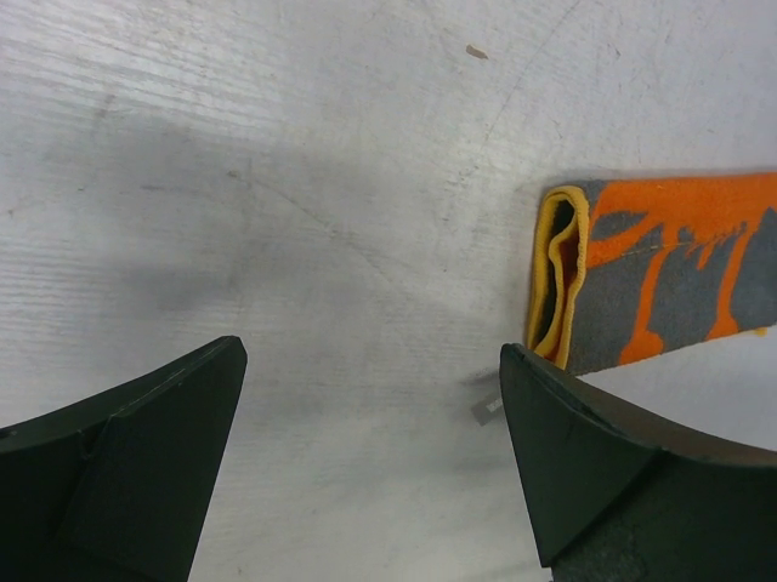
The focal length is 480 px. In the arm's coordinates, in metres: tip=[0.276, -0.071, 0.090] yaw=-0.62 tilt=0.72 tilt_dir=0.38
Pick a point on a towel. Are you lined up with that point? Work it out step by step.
Towel: pixel (651, 267)
Going straight down, the gripper lands at: (304, 287)
Gap right in the picture ≈ 0.216 m
Gap up in the picture ≈ -0.009 m (measured parallel to the ground, though from here the point appears above the landing spot)
Picture right, in the arm's axes = (cos(yaw), sin(yaw)) = (cos(-0.62), sin(-0.62)) = (0.814, -0.581)
Picture up, in the arm's axes = (-sin(yaw), cos(yaw)) = (0.581, 0.814)
Move = gap right × picture right + gap up × picture up = 0.216 × (0.814, -0.581) + (-0.009) × (0.581, 0.814) = (0.171, -0.133) m
New position = tip + move = (0.276, -0.071) + (0.171, -0.133) = (0.447, -0.204) m
Length of the move = √(0.171² + (-0.133)²) = 0.217 m
Lined up (within 0.02 m)? 0.217 ≥ 0.02, so no
